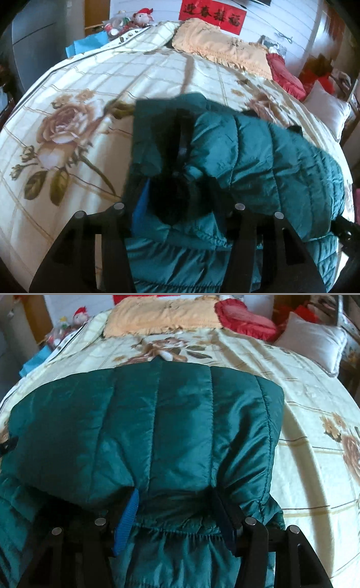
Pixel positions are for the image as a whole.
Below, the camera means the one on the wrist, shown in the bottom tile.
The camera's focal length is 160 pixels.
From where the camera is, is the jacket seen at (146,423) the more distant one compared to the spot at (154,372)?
No
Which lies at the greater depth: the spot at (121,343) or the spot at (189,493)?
For the spot at (121,343) versus the spot at (189,493), the deeper object is the spot at (121,343).
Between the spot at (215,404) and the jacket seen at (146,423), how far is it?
From the jacket seen at (146,423) to the spot at (215,404) it is 6.2 cm.
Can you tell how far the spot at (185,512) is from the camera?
The scene depth at the spot at (185,512) is 11.4 cm.
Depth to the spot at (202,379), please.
The distance between the lens and the spot at (202,379) is 14.4 cm.
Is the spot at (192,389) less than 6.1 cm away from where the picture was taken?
No
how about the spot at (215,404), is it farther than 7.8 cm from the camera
Yes
